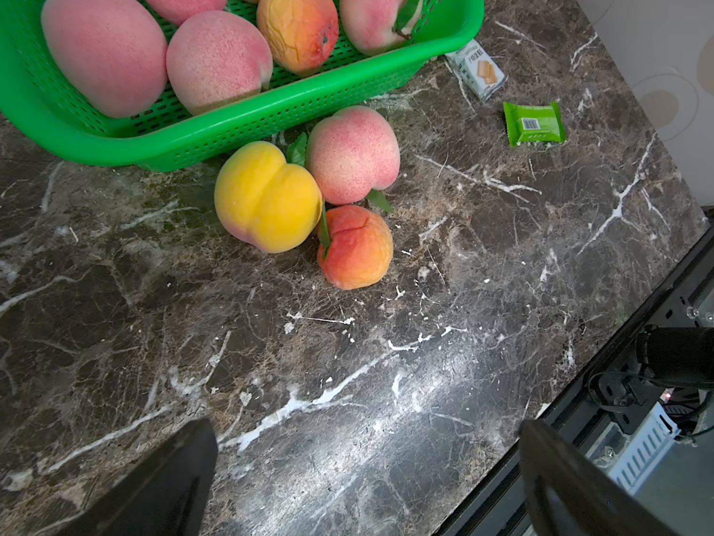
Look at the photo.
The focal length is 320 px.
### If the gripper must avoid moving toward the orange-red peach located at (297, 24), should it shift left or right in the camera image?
right

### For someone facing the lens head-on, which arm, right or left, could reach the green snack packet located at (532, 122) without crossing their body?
left

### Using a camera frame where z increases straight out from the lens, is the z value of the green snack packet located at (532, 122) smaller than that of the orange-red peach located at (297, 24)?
no

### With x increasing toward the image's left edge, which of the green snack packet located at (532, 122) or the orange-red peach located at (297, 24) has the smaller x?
the green snack packet

